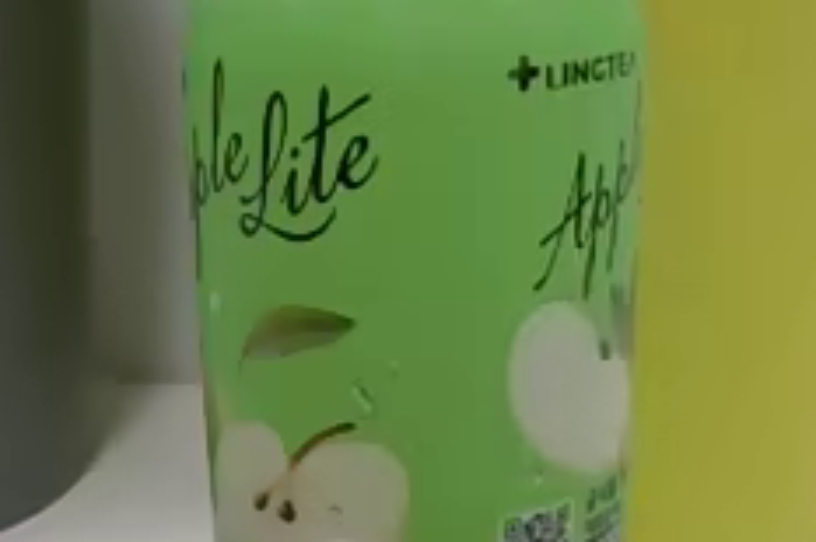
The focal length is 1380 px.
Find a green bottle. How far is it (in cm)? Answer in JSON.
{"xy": [415, 106], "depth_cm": 16.1}
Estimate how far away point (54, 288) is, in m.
0.409
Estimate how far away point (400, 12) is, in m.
0.159
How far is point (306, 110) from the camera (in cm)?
16.5
